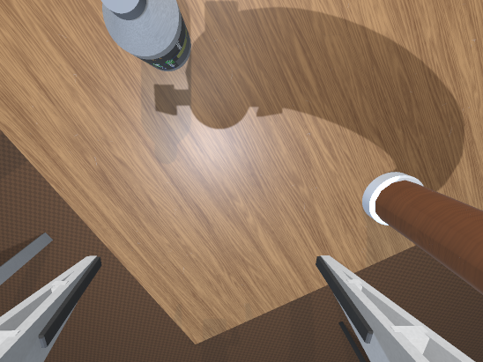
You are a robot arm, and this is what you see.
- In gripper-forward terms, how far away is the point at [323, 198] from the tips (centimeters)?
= 24.2
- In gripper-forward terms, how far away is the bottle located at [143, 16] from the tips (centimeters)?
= 11.3
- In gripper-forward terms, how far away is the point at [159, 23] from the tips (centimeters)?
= 12.4
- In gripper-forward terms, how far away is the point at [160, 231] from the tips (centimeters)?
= 24.5
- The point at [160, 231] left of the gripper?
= yep
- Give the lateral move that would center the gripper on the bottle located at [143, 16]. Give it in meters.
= 0.052 to the left
